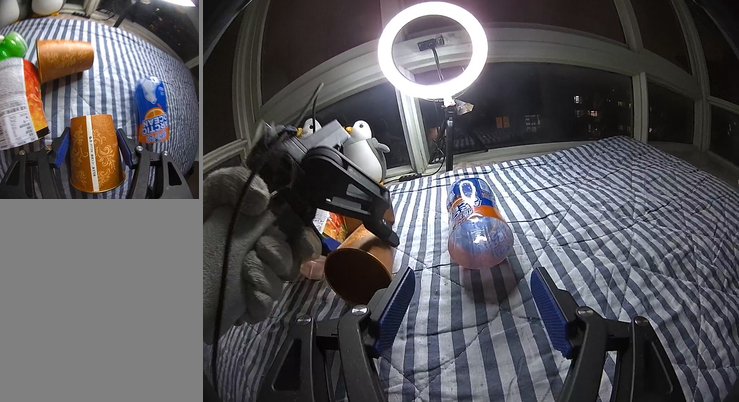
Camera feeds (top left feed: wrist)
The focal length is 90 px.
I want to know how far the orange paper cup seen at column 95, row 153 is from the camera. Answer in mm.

approx. 82 mm

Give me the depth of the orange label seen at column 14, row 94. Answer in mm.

approx. 61 mm

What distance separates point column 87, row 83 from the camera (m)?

approx. 0.169 m

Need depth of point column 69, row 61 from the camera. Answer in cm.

approx. 11.5 cm

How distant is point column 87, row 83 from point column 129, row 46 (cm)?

approx. 19.5 cm

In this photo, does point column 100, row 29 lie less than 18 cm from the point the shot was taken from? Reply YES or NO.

NO

